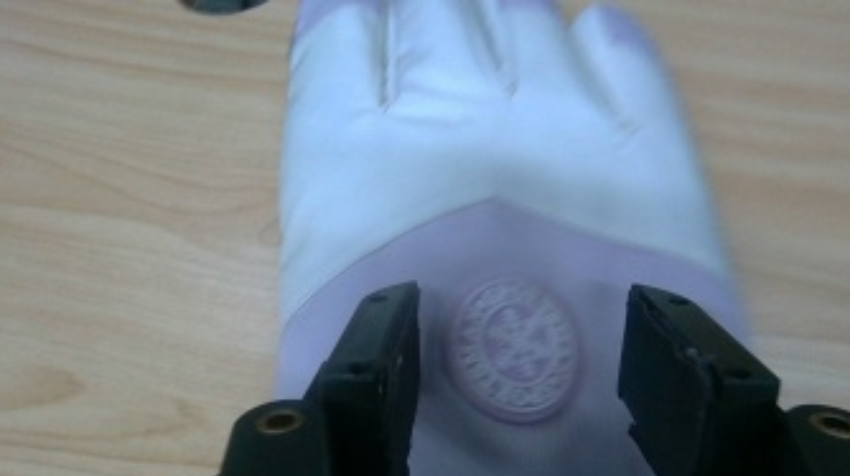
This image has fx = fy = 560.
<question>Would the round embossed badge go between two walls 2 inches apart? Return a boolean.</question>
<answer>true</answer>
<question>the depth at the round embossed badge, in inches? No need to be exact.</question>
<answer>roughly 4 inches</answer>
